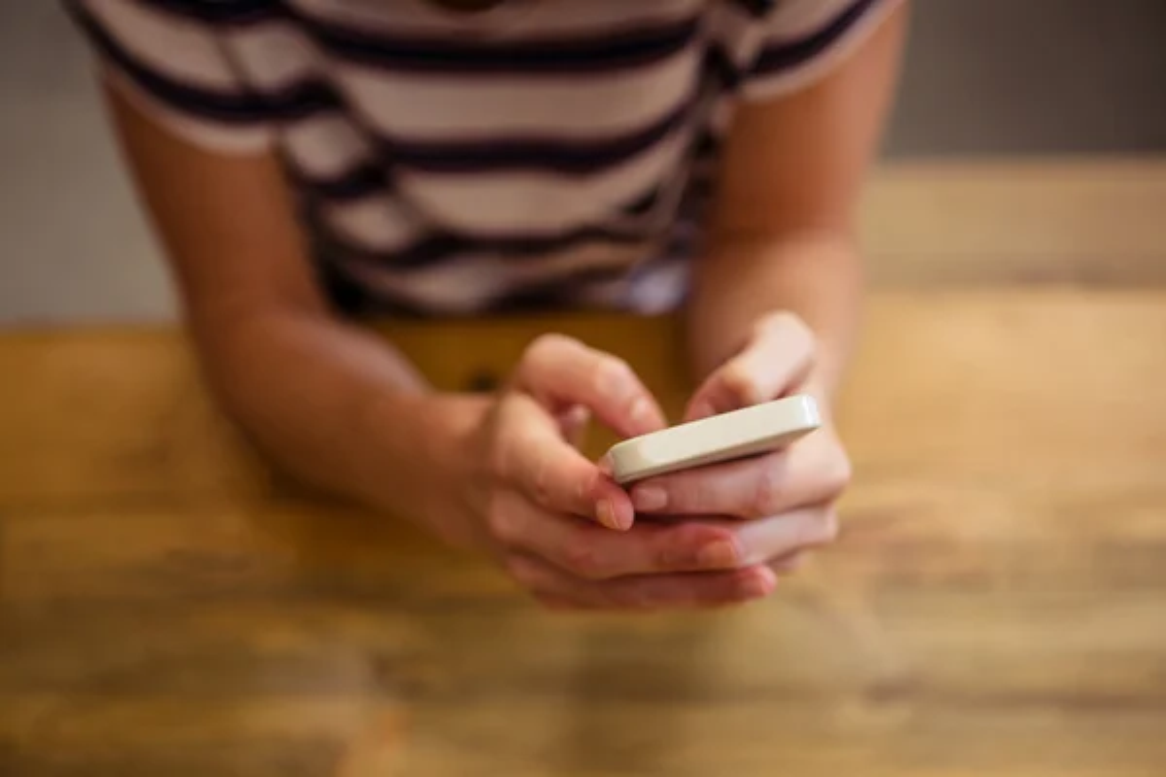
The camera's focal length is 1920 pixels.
the white smartphone observed depth	53.6 cm
